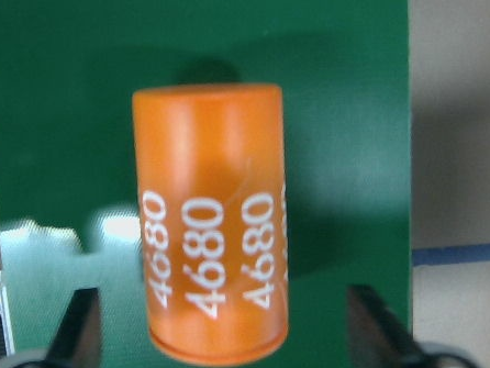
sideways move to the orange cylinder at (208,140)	0.5 centimetres left
